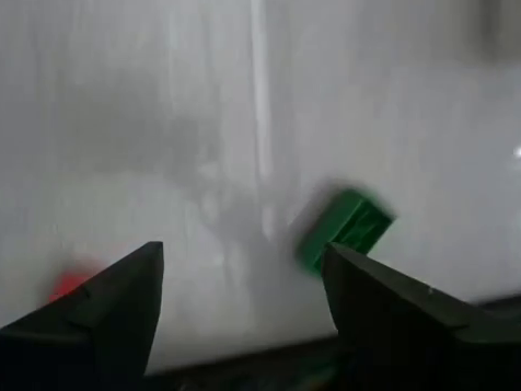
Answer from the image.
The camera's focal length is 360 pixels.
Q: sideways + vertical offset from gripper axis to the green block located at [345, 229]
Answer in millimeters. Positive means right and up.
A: [77, -50]
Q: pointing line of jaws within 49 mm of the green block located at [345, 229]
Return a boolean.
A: false
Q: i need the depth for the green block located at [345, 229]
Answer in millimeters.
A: 240
